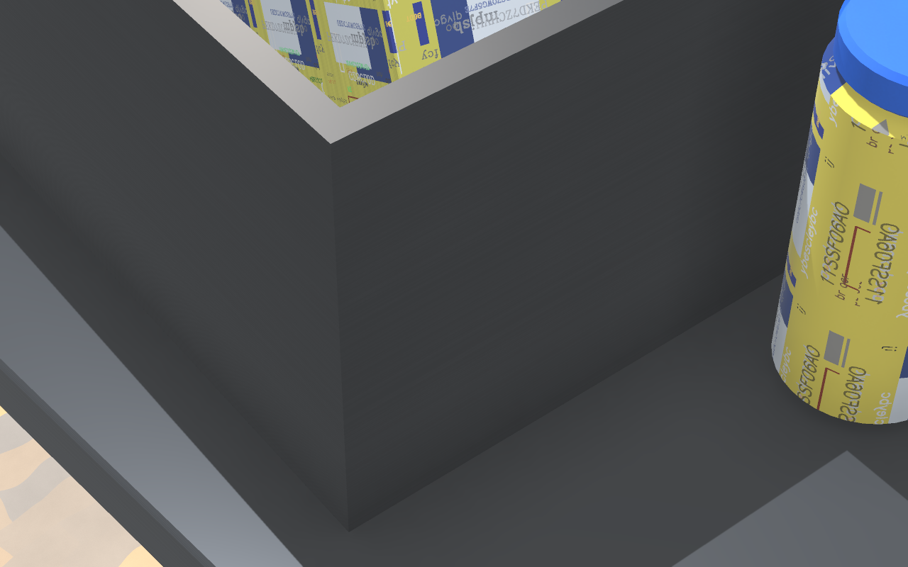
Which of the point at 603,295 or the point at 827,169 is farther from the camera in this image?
the point at 603,295

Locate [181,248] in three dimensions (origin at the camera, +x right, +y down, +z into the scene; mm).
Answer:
(-91, -12, 667)

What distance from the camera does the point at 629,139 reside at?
0.63m

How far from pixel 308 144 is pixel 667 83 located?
13.2 cm

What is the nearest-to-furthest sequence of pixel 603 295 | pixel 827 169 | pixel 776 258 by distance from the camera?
pixel 827 169 → pixel 603 295 → pixel 776 258

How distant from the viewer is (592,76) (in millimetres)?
594

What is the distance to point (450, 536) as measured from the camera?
657mm

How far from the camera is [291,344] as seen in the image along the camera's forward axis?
62.5cm

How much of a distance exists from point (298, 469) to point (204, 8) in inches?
6.72

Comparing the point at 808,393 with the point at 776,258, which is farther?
the point at 776,258

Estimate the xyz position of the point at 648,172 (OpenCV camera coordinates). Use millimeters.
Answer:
(63, -36, 645)

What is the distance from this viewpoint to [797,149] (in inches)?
27.45

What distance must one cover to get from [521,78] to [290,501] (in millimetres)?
177

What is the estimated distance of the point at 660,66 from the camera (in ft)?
2.01

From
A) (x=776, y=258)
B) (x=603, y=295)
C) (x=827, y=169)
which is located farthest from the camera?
(x=776, y=258)

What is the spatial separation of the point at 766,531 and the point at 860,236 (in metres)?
0.10

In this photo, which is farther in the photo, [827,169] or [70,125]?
[70,125]

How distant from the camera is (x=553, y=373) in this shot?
0.68 meters

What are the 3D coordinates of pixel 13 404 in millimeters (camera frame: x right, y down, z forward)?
(-158, 43, 718)

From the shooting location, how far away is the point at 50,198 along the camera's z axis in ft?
2.49

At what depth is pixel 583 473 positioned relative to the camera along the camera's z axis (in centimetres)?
67.6

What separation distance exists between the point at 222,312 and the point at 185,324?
0.130 ft

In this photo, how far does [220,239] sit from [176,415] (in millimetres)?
86
